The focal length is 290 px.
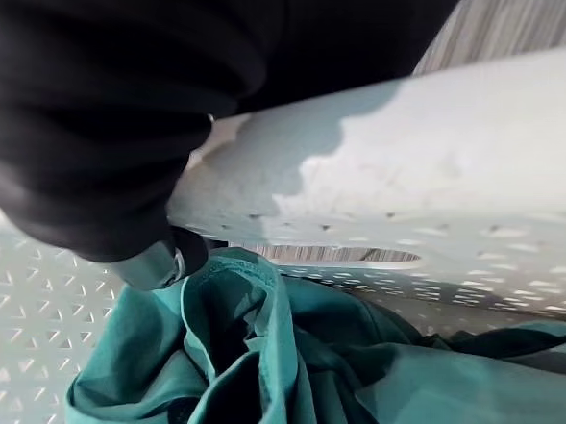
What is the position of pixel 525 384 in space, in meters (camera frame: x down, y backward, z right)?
(0.059, -0.097, 0.083)

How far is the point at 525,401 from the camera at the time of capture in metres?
0.094

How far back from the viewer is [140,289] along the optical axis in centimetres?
9.0

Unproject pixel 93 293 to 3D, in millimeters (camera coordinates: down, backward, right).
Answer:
(48, -169, -112)

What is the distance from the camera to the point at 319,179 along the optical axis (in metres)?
0.062

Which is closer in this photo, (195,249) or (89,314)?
(195,249)

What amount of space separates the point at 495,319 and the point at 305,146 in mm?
149

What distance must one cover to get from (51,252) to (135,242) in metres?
0.130

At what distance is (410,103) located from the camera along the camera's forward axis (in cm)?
5.1

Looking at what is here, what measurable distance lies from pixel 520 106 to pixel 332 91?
0.121 ft

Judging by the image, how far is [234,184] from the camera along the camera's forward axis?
2.77 inches

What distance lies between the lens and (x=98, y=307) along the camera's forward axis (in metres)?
0.168

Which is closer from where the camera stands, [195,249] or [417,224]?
[417,224]

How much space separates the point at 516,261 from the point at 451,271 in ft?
0.081

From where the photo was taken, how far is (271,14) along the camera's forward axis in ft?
0.152

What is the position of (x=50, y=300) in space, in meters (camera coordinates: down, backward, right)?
(0.050, -0.159, -0.131)

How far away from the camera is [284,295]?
0.325 ft

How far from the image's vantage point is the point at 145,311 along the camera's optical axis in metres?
0.133

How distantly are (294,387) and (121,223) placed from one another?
0.071m

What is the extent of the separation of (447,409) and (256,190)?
101 mm

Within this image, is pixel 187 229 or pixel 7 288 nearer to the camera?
pixel 187 229

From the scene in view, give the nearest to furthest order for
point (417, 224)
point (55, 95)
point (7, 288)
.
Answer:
point (55, 95)
point (417, 224)
point (7, 288)

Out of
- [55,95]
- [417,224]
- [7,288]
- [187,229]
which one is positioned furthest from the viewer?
[7,288]
